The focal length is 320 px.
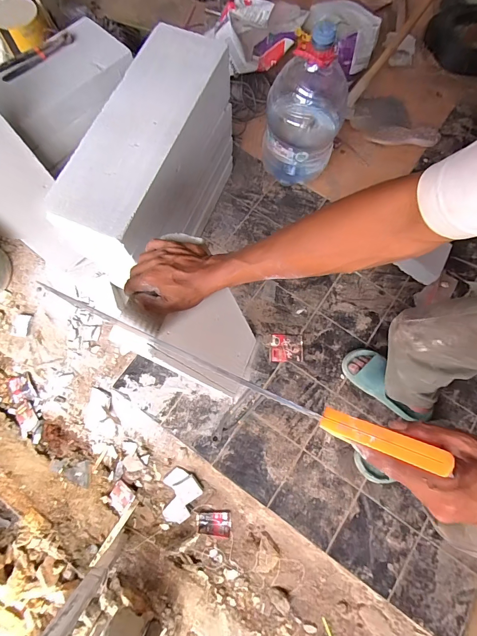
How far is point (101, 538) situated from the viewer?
1.05 m

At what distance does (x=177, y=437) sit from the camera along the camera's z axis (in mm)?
994

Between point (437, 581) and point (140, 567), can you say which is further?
point (140, 567)

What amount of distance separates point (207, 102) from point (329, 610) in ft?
5.01

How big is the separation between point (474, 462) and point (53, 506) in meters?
1.23

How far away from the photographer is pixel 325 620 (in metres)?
0.99

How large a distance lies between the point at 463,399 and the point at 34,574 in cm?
142.4

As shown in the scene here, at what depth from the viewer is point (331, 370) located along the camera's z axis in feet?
3.46

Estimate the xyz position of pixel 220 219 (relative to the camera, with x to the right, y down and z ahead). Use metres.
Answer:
(-0.066, -0.359, 1.183)

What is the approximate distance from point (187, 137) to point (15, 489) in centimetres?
123.4

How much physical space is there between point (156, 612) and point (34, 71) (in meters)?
1.58

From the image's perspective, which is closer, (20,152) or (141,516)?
(20,152)

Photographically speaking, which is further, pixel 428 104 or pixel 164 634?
pixel 428 104

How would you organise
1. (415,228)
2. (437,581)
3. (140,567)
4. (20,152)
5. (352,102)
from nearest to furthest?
1. (415,228)
2. (20,152)
3. (437,581)
4. (140,567)
5. (352,102)

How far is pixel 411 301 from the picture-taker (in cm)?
111.8

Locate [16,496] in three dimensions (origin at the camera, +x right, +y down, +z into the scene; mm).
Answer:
(-722, 582, 1055)

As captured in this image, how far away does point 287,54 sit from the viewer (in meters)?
1.26

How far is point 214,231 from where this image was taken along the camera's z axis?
46.28 inches

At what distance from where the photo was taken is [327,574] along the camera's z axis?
0.98 metres

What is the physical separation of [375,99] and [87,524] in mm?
1942

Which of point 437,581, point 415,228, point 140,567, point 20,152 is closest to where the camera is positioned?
point 415,228

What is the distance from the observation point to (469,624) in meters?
0.87

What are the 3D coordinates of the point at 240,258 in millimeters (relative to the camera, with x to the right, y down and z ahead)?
(3, -78, 428)
